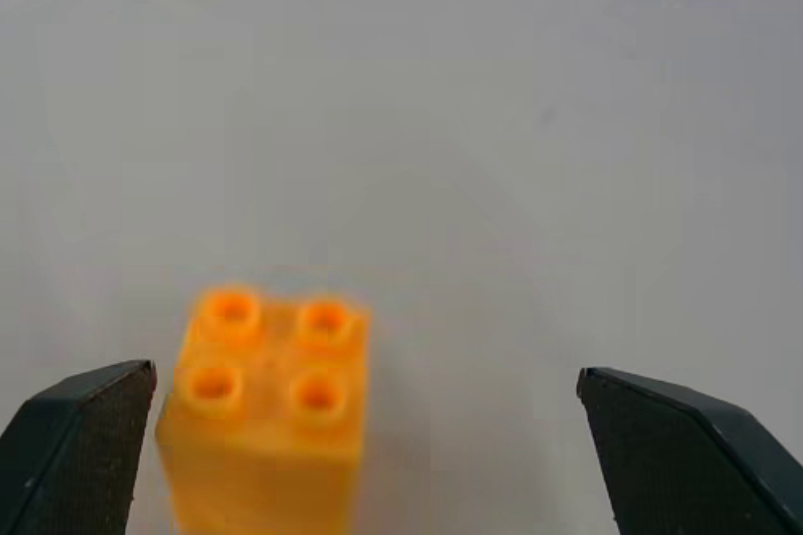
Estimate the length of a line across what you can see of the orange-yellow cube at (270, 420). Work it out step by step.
Physical size ≈ 3.2 cm
Edges: (164, 402), (363, 436)
Size in pixels = sqrt((363 - 164)^2 + (436 - 402)^2) = 202 px
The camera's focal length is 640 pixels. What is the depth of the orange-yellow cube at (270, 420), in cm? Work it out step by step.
Depth = focal length * physical size / size in pixels = 640 * 3.2 / 202 = 10.1 cm
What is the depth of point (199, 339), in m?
0.107
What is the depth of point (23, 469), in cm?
6.4
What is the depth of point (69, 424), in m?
0.070
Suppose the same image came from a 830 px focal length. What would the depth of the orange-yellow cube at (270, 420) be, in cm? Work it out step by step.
Depth = focal length * physical size / size in pixels = 830 * 3.2 / 202 = 13.1 cm
